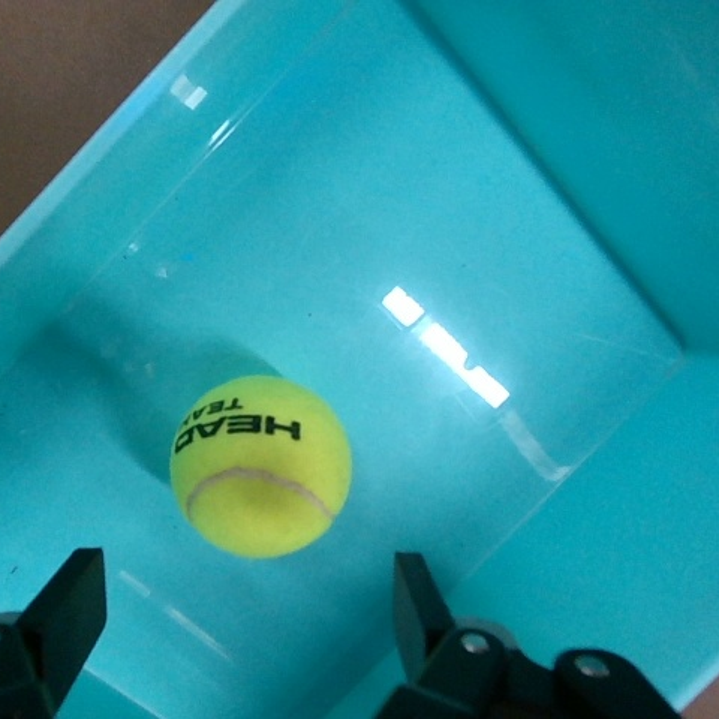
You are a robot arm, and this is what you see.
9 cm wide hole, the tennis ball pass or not yes
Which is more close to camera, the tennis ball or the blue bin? the tennis ball
